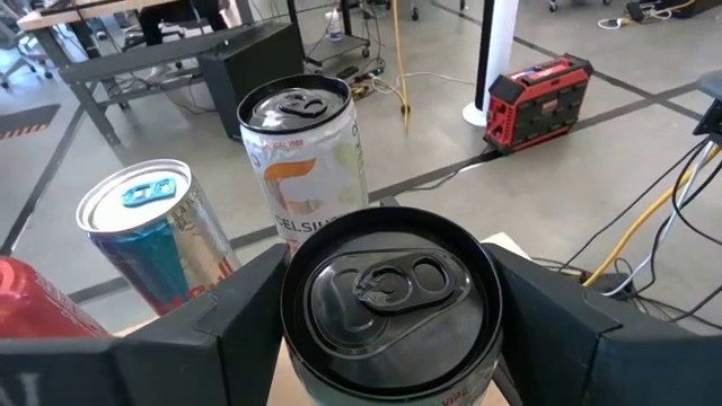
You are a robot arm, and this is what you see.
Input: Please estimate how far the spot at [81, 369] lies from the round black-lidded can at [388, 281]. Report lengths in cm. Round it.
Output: 6 cm or so.
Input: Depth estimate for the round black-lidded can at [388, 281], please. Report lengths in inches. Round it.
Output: Approximately 4 in.
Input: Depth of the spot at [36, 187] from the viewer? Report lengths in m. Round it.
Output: I'd estimate 2.13 m.
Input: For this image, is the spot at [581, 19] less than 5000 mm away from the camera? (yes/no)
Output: yes
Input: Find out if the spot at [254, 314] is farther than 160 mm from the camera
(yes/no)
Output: no
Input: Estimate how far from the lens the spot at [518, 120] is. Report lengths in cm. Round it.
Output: Approximately 176 cm.
